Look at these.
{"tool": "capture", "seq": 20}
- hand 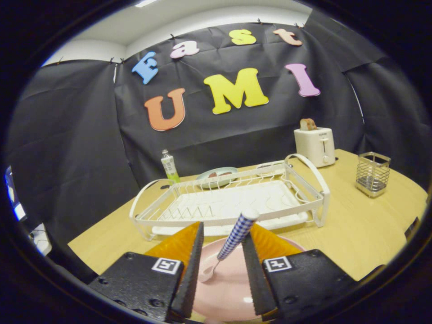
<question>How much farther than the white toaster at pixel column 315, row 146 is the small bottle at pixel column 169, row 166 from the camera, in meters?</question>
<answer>approximately 0.170 m</answer>
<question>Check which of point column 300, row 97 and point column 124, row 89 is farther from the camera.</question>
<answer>point column 124, row 89</answer>
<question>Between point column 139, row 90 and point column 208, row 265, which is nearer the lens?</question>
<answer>point column 208, row 265</answer>
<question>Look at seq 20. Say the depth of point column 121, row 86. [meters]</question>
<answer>approximately 0.822 m</answer>
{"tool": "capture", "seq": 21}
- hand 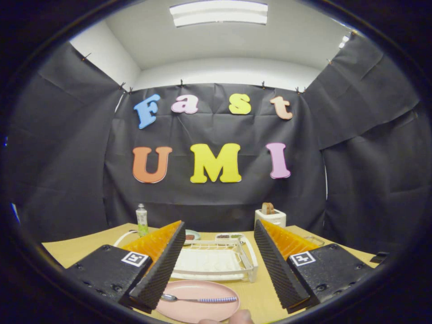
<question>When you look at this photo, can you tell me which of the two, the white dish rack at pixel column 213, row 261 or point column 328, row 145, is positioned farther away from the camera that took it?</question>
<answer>point column 328, row 145</answer>
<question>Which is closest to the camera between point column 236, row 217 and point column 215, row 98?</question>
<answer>point column 236, row 217</answer>
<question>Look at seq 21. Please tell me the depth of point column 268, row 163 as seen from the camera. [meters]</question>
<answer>approximately 1.009 m</answer>
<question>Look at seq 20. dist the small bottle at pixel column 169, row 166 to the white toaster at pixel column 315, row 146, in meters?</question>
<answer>approximately 0.624 m</answer>
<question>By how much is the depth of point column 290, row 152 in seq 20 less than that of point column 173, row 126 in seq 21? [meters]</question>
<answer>0.249 m</answer>
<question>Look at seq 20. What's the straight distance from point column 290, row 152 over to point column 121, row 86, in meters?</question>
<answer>approximately 1.391 m</answer>
